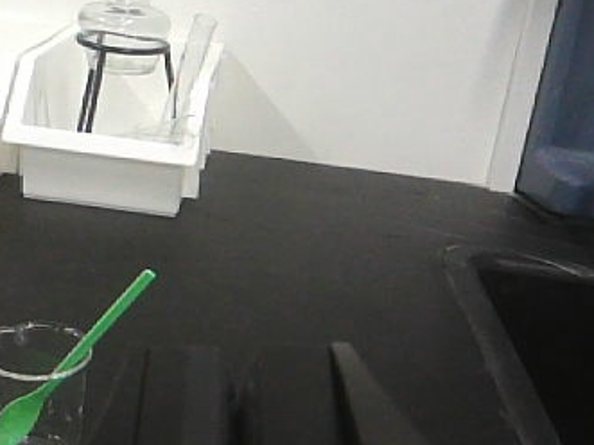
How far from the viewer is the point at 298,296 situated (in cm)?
62.6

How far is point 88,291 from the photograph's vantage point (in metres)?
0.58

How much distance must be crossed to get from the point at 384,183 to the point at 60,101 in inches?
12.97

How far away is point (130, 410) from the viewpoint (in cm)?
10.1

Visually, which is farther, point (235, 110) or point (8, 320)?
point (235, 110)

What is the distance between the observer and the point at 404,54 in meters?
0.90

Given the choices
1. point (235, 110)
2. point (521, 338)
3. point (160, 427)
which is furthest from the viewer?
point (235, 110)

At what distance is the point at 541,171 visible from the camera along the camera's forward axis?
0.87 m

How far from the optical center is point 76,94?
0.77m

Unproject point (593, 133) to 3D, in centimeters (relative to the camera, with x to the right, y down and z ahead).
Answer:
(28.9, -8.8, 89.6)

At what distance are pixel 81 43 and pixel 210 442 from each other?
67.5 centimetres

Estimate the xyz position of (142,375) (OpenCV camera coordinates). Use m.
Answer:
(-0.019, 0.019, 0.108)

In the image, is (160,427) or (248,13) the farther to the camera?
(248,13)

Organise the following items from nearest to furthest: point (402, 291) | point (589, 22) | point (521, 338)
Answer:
point (402, 291) < point (521, 338) < point (589, 22)

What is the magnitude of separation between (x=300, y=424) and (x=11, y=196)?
66.2 centimetres

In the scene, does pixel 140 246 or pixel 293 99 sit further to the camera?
pixel 293 99

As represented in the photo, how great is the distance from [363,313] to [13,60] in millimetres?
348

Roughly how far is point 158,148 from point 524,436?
0.34 meters

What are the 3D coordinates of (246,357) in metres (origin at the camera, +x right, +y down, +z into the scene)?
(-0.030, 0.081, 0.536)

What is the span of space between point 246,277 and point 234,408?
0.54m

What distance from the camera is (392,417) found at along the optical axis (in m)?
0.10

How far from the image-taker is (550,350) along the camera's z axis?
0.75m

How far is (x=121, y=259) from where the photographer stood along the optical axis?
0.64 metres
